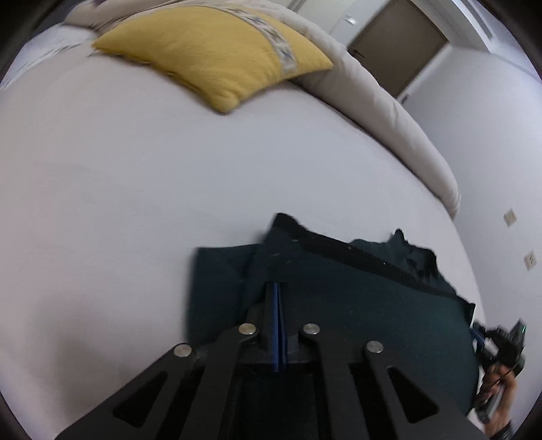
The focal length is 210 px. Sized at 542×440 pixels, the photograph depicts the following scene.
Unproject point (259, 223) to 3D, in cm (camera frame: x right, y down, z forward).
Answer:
(-0.9, -0.7, 14.9)

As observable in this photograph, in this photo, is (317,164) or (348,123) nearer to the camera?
(317,164)

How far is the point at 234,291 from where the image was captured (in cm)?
10.4

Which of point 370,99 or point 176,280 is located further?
point 370,99

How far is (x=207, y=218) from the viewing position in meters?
0.13

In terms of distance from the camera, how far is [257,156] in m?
0.19

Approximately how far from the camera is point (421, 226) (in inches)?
13.13

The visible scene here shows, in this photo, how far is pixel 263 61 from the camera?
0.23m

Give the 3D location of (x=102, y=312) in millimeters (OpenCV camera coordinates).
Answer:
(-82, 38, 70)

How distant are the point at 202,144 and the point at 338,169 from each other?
0.18 metres

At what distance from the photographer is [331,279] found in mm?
137

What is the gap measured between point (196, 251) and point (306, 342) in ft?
0.25

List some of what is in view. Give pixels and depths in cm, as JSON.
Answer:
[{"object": "dark green garment", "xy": [356, 304], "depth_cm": 13.6}, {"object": "white bed sheet", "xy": [135, 176], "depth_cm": 11.7}]

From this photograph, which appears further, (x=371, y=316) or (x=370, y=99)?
(x=370, y=99)

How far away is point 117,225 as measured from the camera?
0.10 metres

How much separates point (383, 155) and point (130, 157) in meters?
0.53

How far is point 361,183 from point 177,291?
10.88 inches

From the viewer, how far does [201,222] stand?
126 mm
